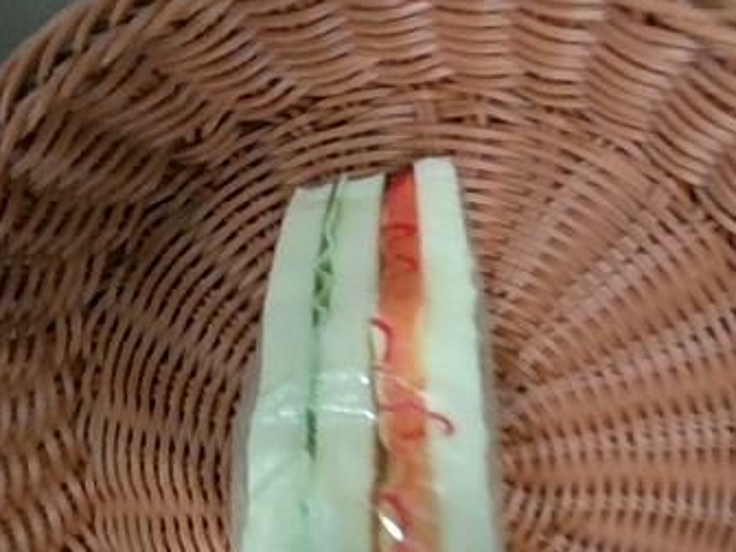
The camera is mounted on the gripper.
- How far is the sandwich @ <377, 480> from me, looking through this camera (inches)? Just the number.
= 6.6
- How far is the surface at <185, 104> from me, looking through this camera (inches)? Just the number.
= 9.2
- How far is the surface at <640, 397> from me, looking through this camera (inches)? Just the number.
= 9.5
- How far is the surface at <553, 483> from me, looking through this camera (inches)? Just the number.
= 9.8
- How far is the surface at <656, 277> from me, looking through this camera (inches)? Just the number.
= 9.4
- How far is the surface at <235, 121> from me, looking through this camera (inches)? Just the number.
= 9.6
